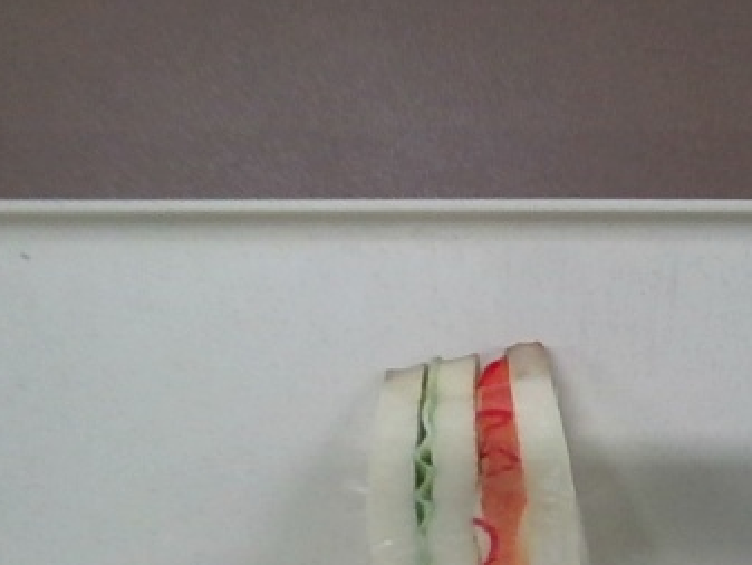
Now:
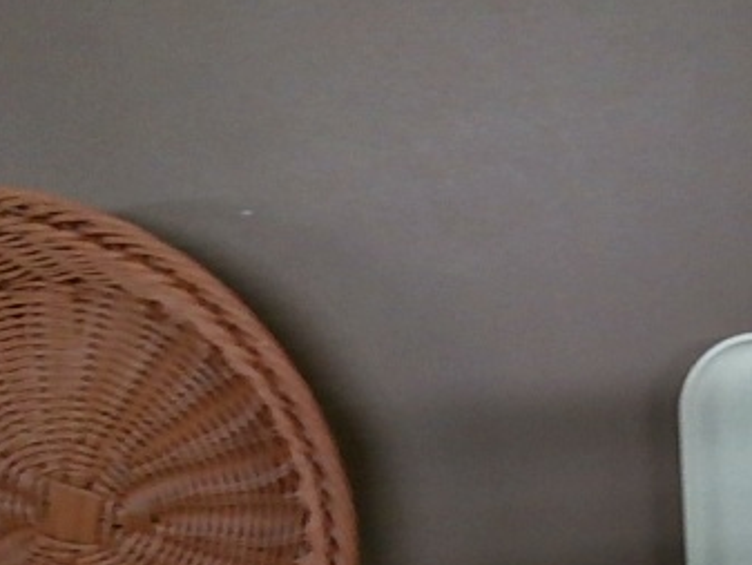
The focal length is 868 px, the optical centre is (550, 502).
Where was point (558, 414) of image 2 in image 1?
out of view
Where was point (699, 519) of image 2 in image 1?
out of view
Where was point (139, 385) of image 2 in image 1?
out of view
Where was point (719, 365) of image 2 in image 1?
out of view
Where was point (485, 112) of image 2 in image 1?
out of view
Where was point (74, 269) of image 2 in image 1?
out of view
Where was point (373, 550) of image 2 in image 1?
out of view
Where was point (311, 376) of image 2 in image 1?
out of view
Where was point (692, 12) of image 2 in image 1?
out of view
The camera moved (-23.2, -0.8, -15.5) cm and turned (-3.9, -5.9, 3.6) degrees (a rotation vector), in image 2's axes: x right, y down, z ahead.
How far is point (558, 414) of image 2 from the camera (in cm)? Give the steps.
Same point in image 1: out of view, so can't triangulate
Depth by eye ≈ 40.9 cm
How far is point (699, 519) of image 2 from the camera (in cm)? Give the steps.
Same point in image 1: out of view, so can't triangulate
Depth by eye ≈ 41.9 cm
